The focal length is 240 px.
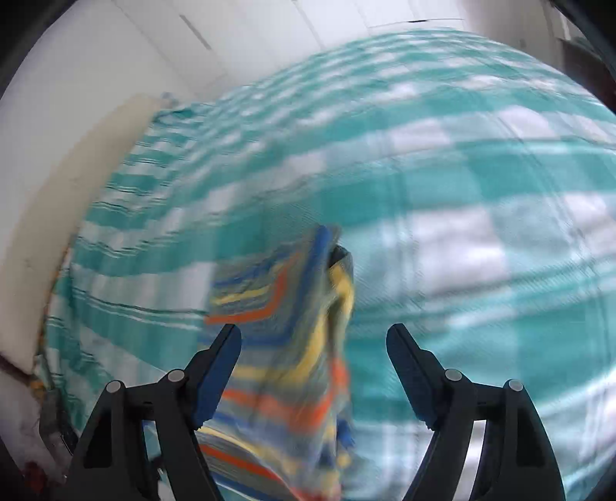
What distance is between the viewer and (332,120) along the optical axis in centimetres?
33.4

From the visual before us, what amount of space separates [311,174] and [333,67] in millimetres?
556

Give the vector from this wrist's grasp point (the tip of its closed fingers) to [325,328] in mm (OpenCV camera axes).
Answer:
(8, 4, 21)

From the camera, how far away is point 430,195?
185 mm

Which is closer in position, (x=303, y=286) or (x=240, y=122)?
(x=303, y=286)

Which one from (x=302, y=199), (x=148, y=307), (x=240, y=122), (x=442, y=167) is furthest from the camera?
(x=240, y=122)

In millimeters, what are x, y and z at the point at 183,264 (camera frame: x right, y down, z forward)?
(-203, -1, 338)

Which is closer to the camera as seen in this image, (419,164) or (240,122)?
(419,164)

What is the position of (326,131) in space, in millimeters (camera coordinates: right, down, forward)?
(22, -204, 324)

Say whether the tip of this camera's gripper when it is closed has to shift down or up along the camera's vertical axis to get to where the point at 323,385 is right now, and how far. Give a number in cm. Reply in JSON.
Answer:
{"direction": "down", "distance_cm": 3.6}

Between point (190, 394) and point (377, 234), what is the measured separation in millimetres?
178

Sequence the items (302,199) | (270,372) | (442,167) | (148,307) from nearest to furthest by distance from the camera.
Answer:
(270,372), (442,167), (302,199), (148,307)

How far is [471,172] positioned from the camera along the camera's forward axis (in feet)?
0.563

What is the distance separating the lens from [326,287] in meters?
0.165

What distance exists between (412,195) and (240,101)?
971mm

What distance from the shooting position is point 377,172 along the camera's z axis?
22.9 cm

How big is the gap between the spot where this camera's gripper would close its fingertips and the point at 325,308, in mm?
28

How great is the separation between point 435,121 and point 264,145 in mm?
315

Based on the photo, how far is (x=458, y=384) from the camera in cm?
6.3

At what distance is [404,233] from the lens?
7.20 inches

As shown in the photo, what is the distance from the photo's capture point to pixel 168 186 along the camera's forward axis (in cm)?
60.5

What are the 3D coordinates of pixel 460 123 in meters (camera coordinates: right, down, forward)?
(0.178, -0.169, 0.204)

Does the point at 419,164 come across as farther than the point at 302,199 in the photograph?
No

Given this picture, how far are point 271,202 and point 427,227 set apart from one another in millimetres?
194

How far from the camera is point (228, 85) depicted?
4.744ft

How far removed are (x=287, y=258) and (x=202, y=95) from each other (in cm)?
214.4

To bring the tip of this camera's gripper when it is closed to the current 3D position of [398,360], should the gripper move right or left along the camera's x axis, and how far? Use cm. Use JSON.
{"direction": "right", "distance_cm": 3.6}
